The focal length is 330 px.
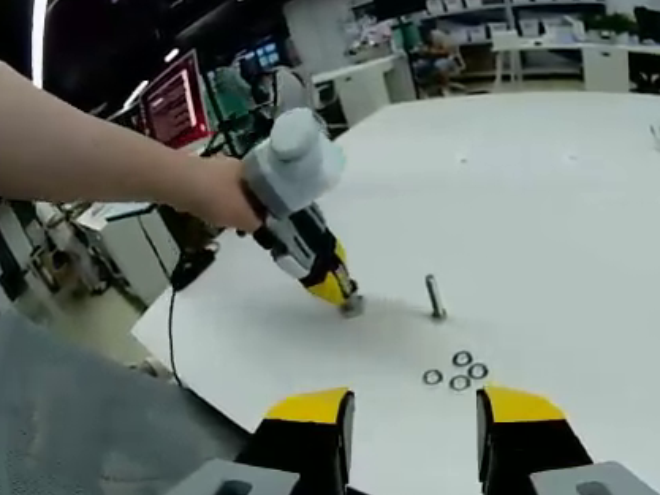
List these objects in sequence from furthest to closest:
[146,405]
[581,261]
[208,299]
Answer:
[208,299] > [146,405] > [581,261]

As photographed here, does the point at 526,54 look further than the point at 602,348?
Yes

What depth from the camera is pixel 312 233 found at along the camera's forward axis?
33.7 centimetres

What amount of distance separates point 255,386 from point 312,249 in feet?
0.575

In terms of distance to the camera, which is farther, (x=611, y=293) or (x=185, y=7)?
(x=185, y=7)

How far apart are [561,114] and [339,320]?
0.778 m

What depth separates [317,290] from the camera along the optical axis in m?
0.344

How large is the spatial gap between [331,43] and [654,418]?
644.3cm

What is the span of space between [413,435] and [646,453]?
200 mm

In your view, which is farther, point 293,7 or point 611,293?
point 293,7

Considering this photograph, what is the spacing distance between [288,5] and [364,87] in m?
3.616

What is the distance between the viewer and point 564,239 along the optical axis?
346mm

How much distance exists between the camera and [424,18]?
4.438 meters

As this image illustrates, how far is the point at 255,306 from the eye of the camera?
487 mm

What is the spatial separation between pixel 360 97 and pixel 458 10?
2.681 metres

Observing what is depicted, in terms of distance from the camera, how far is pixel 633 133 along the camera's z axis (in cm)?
47.7

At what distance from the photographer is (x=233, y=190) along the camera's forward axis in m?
0.286

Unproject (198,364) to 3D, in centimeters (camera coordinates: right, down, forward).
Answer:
(-19.2, 16.1, 42.7)

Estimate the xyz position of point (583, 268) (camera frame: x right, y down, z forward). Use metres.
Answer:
(0.283, 0.025, 0.299)

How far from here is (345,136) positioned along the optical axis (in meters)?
1.062

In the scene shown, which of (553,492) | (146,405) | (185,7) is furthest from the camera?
(185,7)

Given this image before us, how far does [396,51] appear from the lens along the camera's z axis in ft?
12.314

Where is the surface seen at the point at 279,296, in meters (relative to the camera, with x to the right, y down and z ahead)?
(-0.075, 0.071, 0.482)
